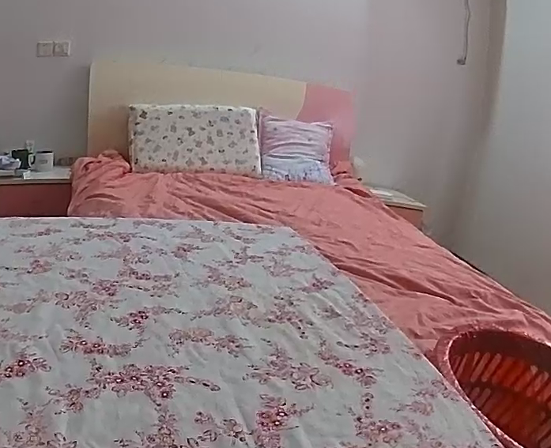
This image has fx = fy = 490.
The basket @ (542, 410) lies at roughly 56 centimetres from the camera.
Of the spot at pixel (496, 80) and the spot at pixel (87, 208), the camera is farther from the spot at pixel (496, 80).
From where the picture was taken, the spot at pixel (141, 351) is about 36 centimetres away.
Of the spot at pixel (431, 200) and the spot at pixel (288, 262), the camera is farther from the spot at pixel (431, 200).
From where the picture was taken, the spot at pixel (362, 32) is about 292 centimetres away.
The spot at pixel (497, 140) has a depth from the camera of 321 centimetres.
